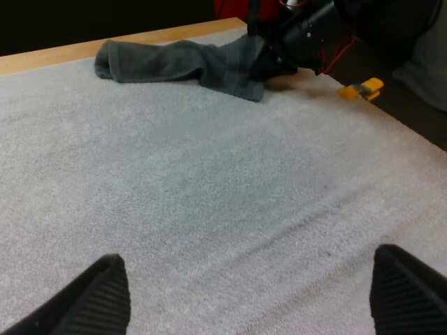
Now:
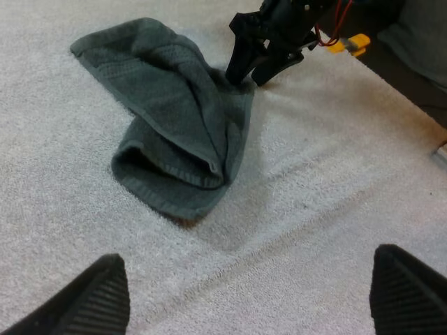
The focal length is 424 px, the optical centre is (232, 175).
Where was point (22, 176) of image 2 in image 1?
[57, 240]
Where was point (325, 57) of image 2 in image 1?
[340, 104]
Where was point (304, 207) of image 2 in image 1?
[328, 255]
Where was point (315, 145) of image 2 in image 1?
[335, 191]
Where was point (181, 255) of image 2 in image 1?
[208, 311]
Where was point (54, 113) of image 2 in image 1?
[85, 178]
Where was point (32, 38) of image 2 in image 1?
[63, 108]
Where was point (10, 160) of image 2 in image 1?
[46, 226]
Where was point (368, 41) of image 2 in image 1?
[381, 84]
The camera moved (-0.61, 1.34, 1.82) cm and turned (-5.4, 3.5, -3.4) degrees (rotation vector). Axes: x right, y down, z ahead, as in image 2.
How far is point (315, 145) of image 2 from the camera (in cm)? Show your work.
Match in image 1: (335, 191)
Lens distortion: small
Corrected for the turn = (335, 191) rotated by (5.4, -3.5, 3.4) degrees = (308, 156)
Parallax in y = 156 - 145 = 11 px
Pixels from centre = 156 - 175 = -19 px
Depth = (focal length * move down - pixels from centre * move ahead) / parallax = (424 * 1.34 - (-19) * 1.82) / 11 = (568.16 - (-34.58)) / 11 = 602.74 / 11 = 54.8 cm
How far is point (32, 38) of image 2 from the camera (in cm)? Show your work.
Match in image 1: (63, 108)
Lens distortion: small
Corrected for the turn = (63, 108) rotated by (5.4, -3.5, 3.4) degrees = (34, 53)
Parallax in y = 53 - 38 = 15 px
Pixels from centre = 53 - 175 = -122 px
Depth = (focal length * move down - pixels from centre * move ahead) / parallax = (424 * 1.34 - (-122) * 1.82) / 15 = (568.16 - (-222.04)) / 15 = 790.2 / 15 = 52.7 cm
